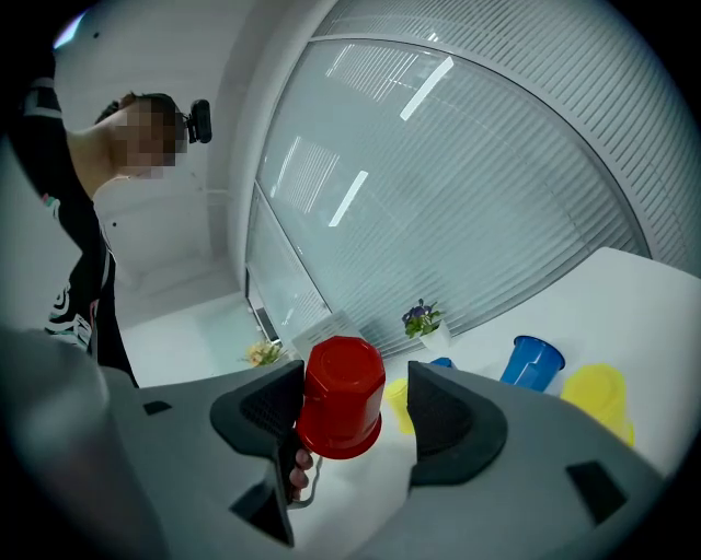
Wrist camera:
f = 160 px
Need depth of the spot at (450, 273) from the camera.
~17.0 inches.
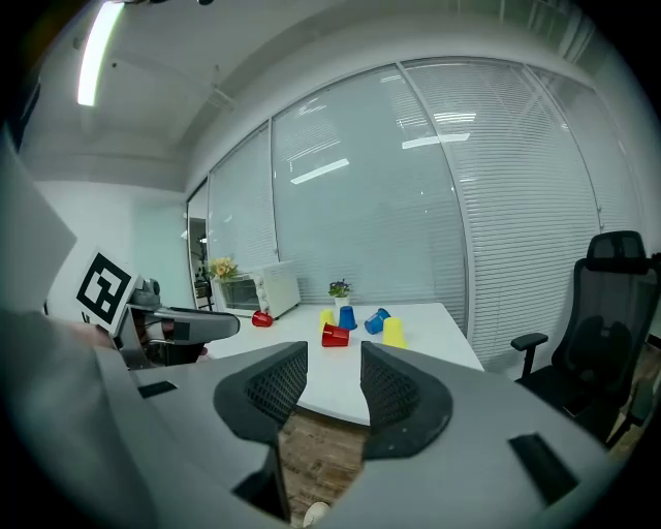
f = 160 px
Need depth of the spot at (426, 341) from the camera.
~14.7 inches.
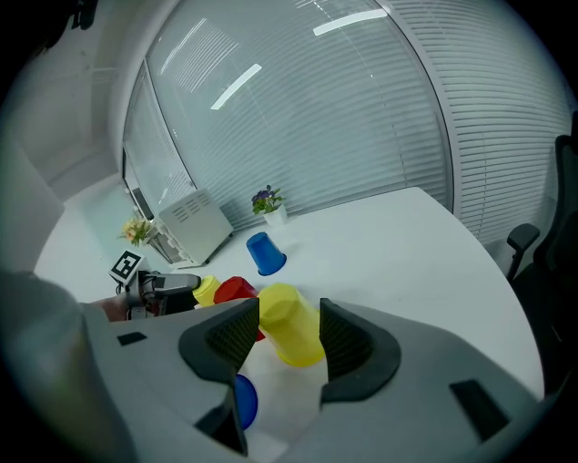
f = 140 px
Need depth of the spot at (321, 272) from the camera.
~9.0 inches.
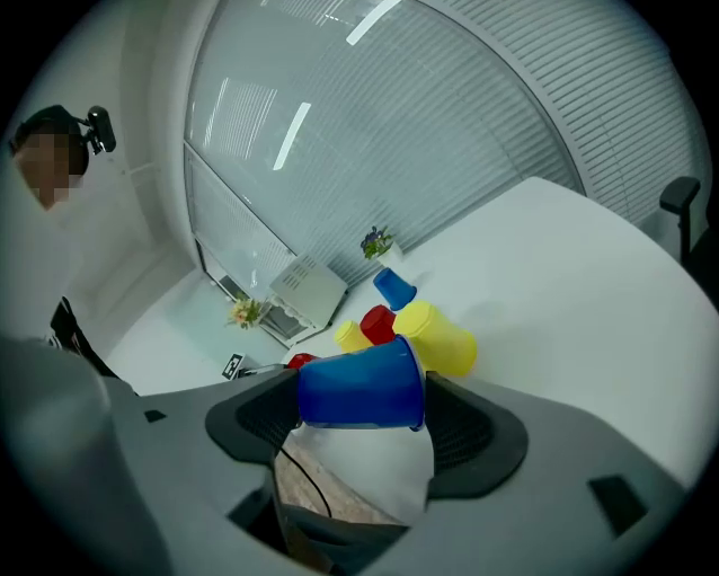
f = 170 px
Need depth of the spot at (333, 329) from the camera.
~23.1 inches.
